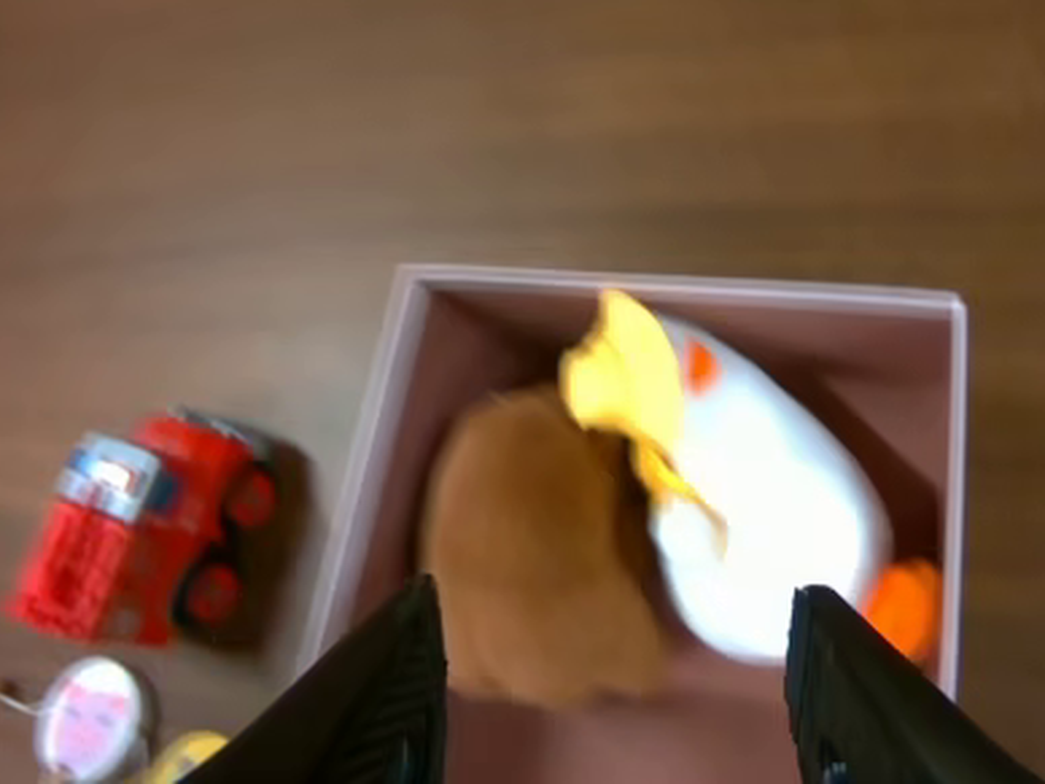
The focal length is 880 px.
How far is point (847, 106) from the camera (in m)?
0.390
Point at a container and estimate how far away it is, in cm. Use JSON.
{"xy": [860, 343], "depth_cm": 29.7}
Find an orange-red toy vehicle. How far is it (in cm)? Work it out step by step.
Pixel: (165, 491)
Edge pixels: (111, 637), (197, 416)
Span in the image = √((197 - 111)² + (637 - 416)²) = 237 px
Actual span ≈ 9.2 cm
Distance = focal length · actual span / span in the image = 880 · 9.2 / 237 = 34.2 cm
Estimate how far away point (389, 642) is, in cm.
7.5
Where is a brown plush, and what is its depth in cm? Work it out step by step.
Pixel: (537, 524)
Edge pixels: (511, 394), (559, 706)
Span in the image = √((559 - 511)² + (706 - 394)²) = 316 px
Actual span ≈ 10.2 cm
Distance = focal length · actual span / span in the image = 880 · 10.2 / 316 = 28.4 cm
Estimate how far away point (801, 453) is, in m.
0.282
